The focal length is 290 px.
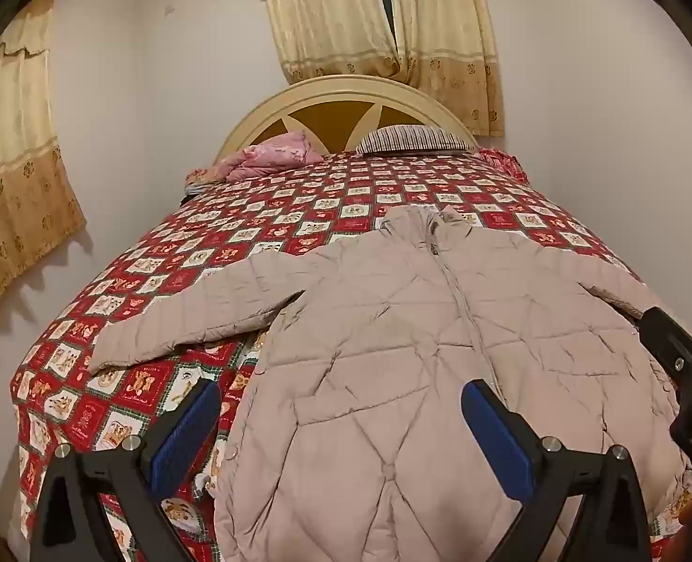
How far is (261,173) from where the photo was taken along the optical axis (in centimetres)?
140.4

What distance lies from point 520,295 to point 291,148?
141.5 cm

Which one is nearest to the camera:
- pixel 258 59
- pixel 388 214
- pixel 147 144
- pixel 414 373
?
pixel 414 373

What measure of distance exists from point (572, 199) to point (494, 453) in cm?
216.0

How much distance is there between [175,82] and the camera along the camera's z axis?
4.983 feet

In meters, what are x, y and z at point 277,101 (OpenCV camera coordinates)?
(-0.443, -1.189, 1.592)

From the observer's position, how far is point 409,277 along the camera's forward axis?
414 millimetres

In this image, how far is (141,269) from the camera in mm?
644

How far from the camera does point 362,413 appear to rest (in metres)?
0.230

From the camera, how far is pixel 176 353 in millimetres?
359

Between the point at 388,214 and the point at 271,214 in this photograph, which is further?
the point at 271,214

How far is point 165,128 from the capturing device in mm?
1715

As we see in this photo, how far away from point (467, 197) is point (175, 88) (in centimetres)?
220.1

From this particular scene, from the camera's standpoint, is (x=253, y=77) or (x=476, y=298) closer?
(x=476, y=298)

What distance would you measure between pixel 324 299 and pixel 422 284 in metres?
0.139

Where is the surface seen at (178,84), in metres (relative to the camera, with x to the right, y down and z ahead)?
(-1.258, -1.530, 1.531)

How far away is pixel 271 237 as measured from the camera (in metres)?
0.672

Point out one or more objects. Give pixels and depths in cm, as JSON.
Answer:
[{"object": "striped pillow", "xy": [412, 138], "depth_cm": 138.5}, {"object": "cream arched headboard", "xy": [338, 97], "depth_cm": 156.7}, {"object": "pink folded blanket", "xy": [272, 154], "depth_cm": 139.1}, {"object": "pale pink quilted puffer jacket", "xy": [407, 340], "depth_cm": 29.7}]
